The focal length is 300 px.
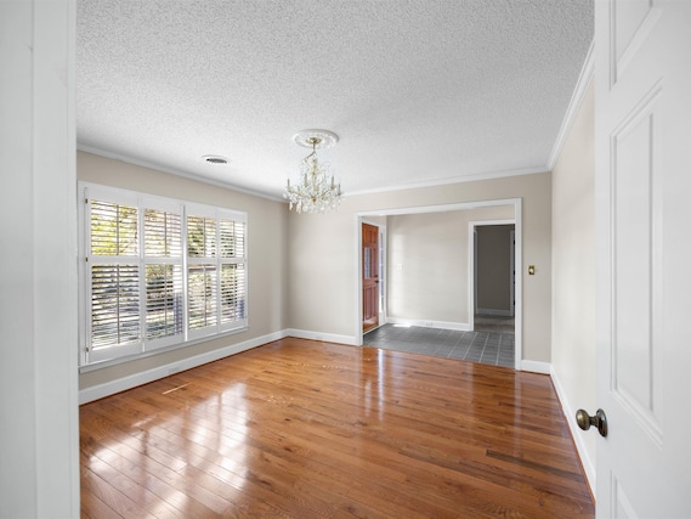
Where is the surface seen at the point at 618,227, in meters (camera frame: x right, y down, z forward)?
(0.66, -0.08, 0.72)

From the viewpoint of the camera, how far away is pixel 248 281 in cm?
482

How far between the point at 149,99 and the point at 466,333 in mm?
5700

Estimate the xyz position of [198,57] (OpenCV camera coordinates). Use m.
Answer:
(-0.83, -1.14, 1.73)

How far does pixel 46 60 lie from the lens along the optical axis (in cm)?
41

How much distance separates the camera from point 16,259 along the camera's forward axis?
0.37 m

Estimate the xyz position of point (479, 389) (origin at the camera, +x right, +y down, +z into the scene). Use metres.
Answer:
(1.43, 1.39, 3.24)

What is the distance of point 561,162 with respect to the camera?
9.69 ft

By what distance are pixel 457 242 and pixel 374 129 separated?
4.10 metres

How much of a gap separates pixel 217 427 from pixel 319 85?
277 centimetres

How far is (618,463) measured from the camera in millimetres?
713

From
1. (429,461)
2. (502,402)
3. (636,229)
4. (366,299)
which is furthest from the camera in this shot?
(366,299)

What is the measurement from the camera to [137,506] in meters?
1.78

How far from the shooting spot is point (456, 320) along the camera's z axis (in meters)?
6.08

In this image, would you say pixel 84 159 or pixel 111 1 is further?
pixel 84 159

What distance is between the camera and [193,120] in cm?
249

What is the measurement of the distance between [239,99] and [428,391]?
10.4ft

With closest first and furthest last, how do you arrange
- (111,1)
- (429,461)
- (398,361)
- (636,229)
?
(636,229), (111,1), (429,461), (398,361)

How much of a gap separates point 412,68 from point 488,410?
9.41 ft

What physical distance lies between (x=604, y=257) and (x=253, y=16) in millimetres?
1727

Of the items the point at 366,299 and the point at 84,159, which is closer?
the point at 84,159

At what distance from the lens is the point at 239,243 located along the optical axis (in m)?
4.69

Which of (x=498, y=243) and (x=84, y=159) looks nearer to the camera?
(x=84, y=159)
